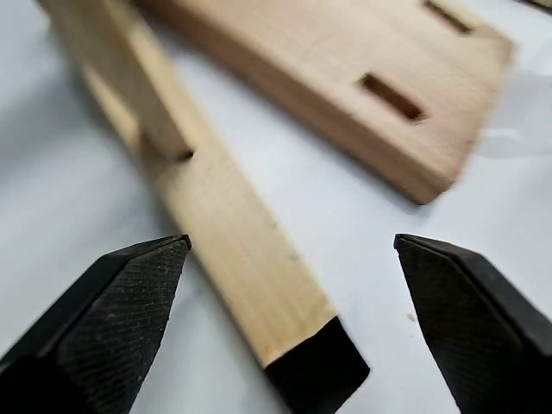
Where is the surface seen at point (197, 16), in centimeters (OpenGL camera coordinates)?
(-5.0, 11.9, -15.0)

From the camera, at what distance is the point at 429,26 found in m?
0.176

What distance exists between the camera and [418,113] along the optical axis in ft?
0.504

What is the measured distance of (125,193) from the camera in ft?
0.418

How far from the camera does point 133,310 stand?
65 millimetres

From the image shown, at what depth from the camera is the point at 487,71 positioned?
0.567 ft

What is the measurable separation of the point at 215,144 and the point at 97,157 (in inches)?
2.32

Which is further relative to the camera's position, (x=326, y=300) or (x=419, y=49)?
(x=419, y=49)

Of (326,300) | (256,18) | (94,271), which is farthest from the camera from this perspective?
(256,18)

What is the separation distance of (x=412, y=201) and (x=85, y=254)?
176 millimetres

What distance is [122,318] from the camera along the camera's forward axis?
0.061 meters

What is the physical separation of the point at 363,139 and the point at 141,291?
13.3 cm

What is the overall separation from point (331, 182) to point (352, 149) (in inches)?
0.97

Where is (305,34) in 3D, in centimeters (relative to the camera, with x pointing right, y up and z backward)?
(1.3, 11.2, -15.5)

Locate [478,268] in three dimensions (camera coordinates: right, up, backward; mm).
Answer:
(46, -11, -63)

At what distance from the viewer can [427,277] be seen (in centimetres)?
7.8

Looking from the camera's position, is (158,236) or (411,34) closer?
(158,236)

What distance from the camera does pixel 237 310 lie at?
110mm

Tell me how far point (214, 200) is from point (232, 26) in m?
0.104

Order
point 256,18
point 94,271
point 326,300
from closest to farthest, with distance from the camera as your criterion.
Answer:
point 94,271, point 326,300, point 256,18

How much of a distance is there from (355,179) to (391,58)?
0.078 metres

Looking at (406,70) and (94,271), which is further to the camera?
(406,70)

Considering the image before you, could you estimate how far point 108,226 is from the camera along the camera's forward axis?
0.122m
